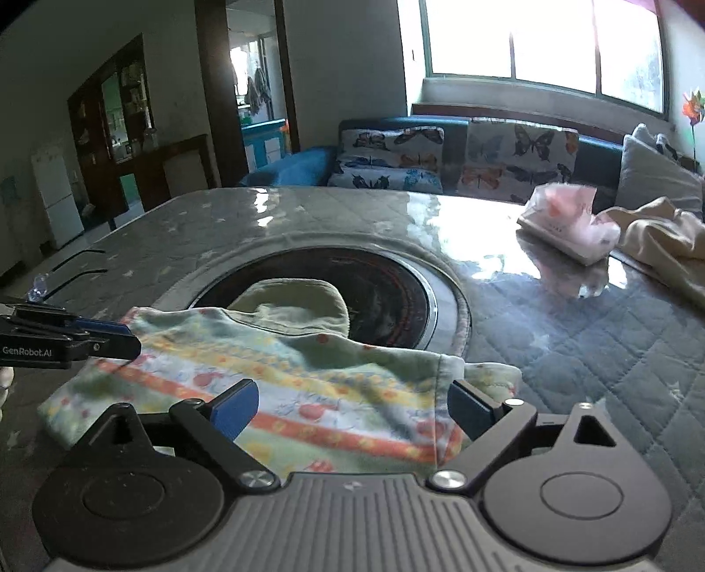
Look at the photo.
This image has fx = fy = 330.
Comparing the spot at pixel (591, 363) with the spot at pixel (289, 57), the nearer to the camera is the spot at pixel (591, 363).
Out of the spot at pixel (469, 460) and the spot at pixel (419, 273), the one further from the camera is the spot at pixel (419, 273).
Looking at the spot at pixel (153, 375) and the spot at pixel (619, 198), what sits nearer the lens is the spot at pixel (153, 375).
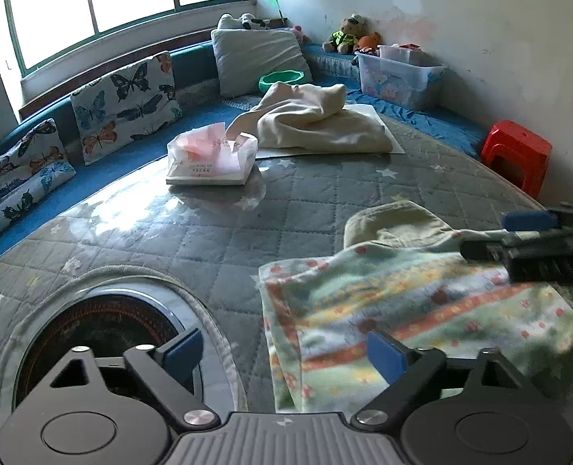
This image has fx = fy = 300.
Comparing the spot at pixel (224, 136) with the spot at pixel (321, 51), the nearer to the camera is the spot at pixel (224, 136).
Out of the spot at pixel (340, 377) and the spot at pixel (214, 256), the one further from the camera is the spot at pixel (214, 256).
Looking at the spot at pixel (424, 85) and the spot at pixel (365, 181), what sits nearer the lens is the spot at pixel (365, 181).
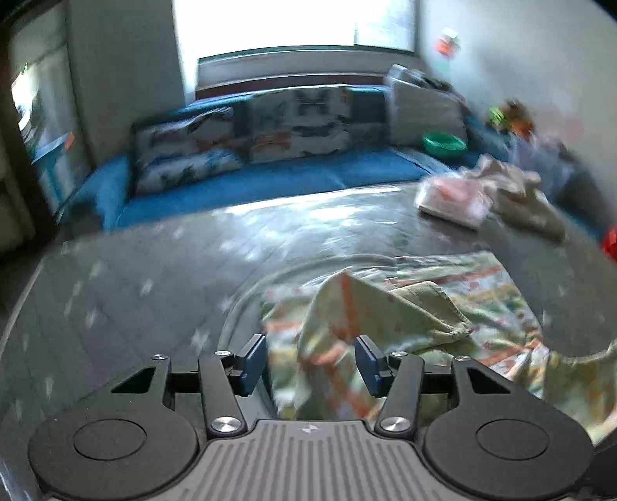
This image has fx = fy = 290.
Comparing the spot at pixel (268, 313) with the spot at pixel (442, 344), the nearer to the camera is the spot at pixel (442, 344).
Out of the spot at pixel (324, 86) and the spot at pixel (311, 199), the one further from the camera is the spot at pixel (324, 86).
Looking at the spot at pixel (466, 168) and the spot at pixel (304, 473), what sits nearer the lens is the spot at pixel (304, 473).
